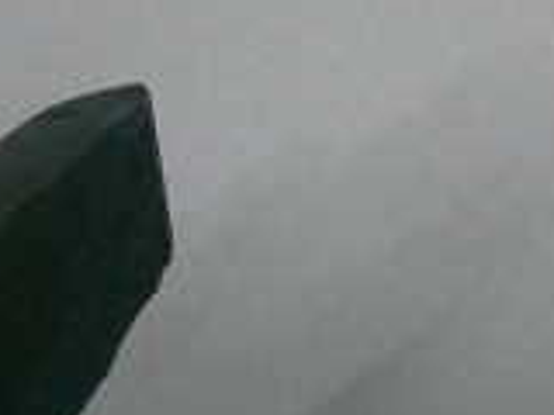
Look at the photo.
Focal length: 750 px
How far is it from the point at column 19, row 268 over to the point at column 223, row 108? In centimeters, please. Answer: 9.4
How far away from the viewer does the point at column 223, row 108 sit? In centimeters, please. Answer: 16.3
Is distance camera to the point at column 545, row 185 smaller than 20 cm? Answer: Yep.
Please report the distance between the lens and the point at column 375, row 205. In centimeters, please. Answer: 14.4
